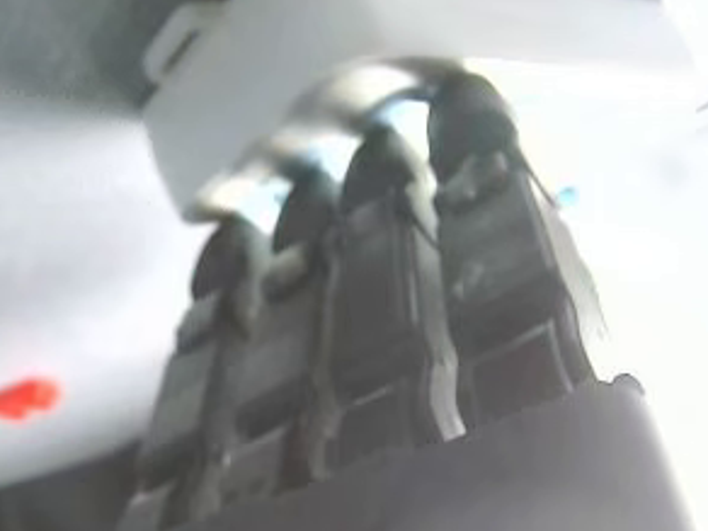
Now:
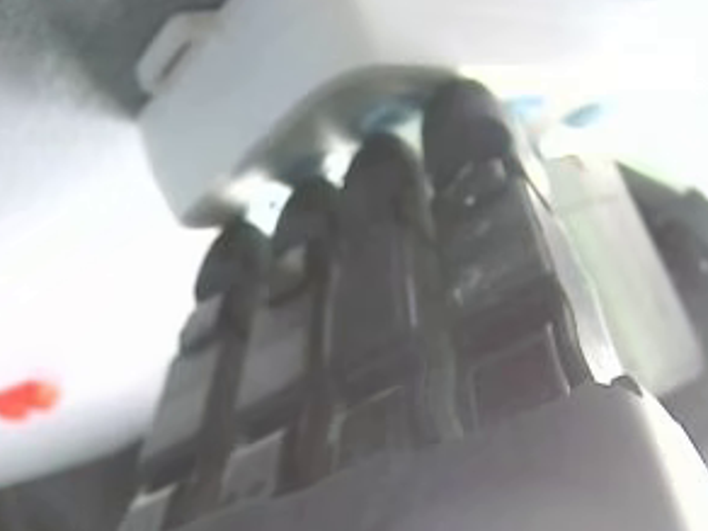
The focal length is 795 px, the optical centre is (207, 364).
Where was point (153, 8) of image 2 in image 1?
out of view
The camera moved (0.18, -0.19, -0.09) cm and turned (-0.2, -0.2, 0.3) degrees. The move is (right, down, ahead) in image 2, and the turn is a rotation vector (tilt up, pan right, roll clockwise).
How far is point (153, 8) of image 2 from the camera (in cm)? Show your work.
Same point in image 1: out of view, so can't triangulate
Depth by eye ≈ 17.4 cm
